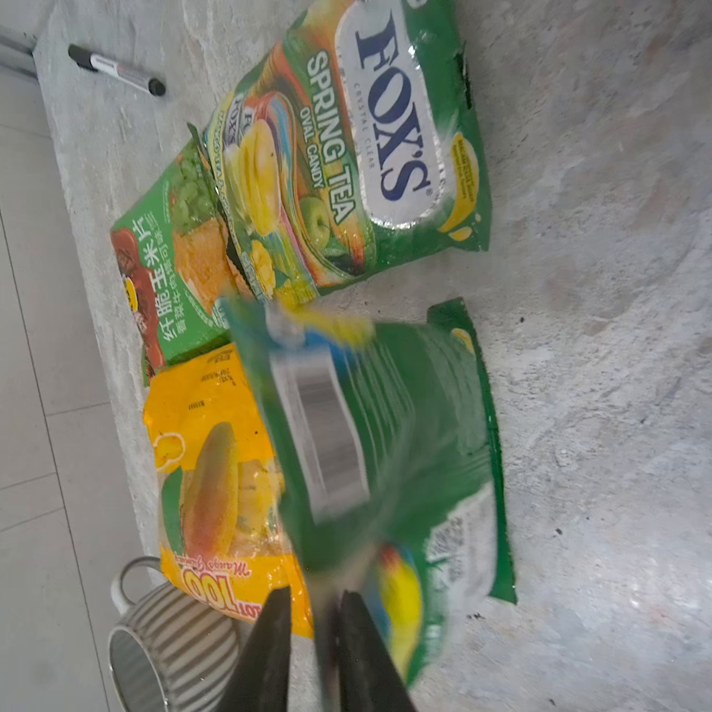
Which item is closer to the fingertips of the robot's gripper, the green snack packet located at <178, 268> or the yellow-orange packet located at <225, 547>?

the yellow-orange packet

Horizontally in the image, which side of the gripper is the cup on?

left

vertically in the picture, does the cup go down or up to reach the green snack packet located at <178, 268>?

up

